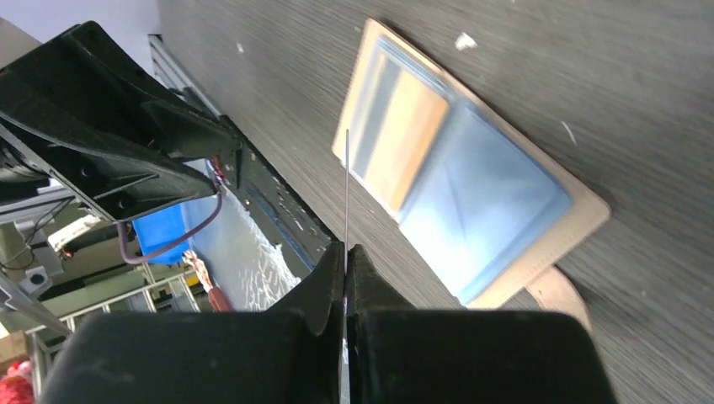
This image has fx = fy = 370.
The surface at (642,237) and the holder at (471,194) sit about 0.072 m from each other.
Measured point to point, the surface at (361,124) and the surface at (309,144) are 0.092 m apart.
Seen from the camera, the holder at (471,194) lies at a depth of 0.187 m.
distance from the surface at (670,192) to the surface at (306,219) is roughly 0.290 m
